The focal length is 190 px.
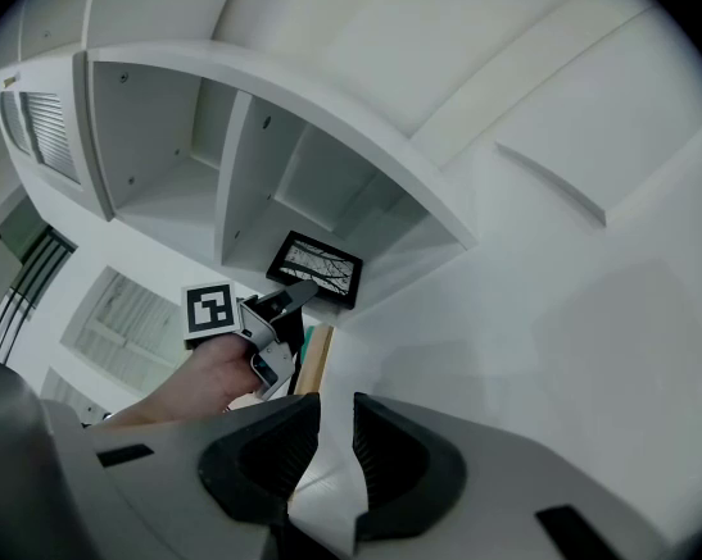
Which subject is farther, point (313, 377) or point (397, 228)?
point (313, 377)

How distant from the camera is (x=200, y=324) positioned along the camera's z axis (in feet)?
0.56

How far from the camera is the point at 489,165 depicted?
0.22 m

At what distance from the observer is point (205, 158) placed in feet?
1.17

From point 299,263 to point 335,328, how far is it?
0.15m

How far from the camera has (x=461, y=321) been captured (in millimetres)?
168

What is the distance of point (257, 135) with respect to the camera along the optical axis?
0.17 meters

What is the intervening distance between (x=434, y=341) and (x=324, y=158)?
0.40 metres

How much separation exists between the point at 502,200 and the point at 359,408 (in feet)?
0.81

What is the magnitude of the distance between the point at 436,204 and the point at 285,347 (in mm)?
235

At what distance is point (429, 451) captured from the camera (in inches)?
1.88

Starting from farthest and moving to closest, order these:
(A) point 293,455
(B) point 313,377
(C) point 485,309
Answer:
(B) point 313,377
(C) point 485,309
(A) point 293,455

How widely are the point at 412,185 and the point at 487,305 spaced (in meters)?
0.12

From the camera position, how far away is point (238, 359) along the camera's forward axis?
0.623 ft

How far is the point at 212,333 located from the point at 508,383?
0.27m

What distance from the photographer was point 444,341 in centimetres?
17.2

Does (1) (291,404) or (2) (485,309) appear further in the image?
(2) (485,309)

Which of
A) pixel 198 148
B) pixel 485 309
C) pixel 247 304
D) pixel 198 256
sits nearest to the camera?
pixel 485 309

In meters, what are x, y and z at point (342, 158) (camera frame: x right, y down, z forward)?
(-0.016, -0.253, 0.371)

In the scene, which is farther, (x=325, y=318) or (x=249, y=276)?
(x=325, y=318)

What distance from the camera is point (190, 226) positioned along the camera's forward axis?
28.3cm

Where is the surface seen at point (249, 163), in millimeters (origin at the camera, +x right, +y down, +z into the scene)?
(-115, -138, 192)

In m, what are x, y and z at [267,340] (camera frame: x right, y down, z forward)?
(-0.096, 0.069, 0.205)
